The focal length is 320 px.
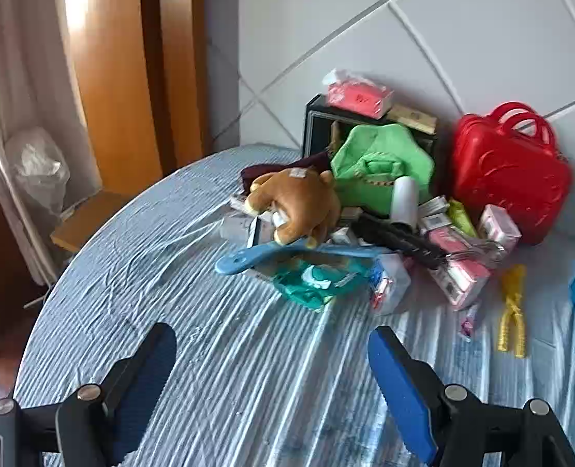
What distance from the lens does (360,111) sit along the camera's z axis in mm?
593

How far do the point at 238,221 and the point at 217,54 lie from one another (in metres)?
0.50

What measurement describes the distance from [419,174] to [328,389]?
421 mm

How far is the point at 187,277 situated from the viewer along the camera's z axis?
49.6cm

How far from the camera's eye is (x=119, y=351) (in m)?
0.38

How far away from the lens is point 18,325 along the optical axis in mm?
1128

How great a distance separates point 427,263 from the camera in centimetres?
46.2

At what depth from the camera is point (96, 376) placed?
347mm

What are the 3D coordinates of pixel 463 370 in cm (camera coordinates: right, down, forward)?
(26.5, 19.9, 38.9)

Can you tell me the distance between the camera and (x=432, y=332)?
17.36 inches

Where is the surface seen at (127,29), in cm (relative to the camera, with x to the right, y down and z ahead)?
(-38.8, -51.5, 59.8)

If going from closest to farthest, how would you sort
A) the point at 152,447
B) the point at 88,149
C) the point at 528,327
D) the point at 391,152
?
the point at 152,447
the point at 528,327
the point at 391,152
the point at 88,149

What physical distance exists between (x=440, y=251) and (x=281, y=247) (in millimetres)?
250

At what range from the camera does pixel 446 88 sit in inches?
24.44

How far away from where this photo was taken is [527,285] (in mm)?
518

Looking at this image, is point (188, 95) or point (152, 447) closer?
point (152, 447)

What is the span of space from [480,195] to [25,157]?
1.45 m

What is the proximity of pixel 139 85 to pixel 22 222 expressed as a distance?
2.997ft

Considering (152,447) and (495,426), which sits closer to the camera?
(495,426)

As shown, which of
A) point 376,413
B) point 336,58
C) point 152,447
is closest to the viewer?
point 152,447

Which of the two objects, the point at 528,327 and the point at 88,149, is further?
the point at 88,149

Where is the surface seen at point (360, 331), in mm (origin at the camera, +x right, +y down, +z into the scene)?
(108, 142, 439)

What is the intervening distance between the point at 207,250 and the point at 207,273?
52 mm
